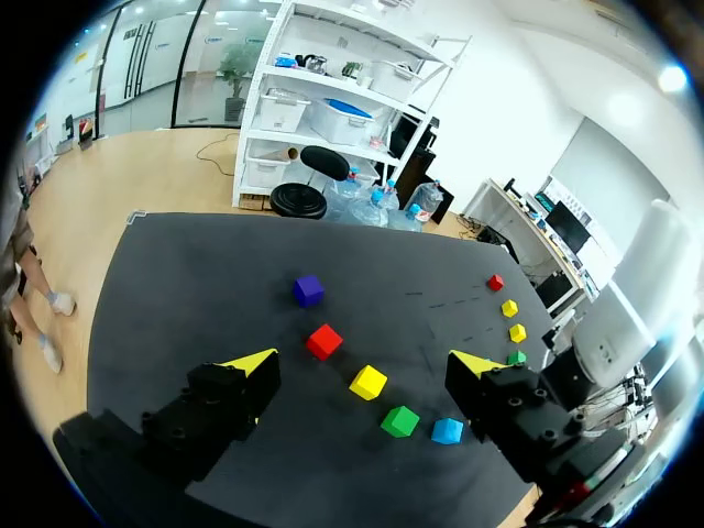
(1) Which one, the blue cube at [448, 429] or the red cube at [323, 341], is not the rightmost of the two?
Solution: the red cube
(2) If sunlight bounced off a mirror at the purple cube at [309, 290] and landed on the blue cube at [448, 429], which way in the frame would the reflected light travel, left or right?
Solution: right
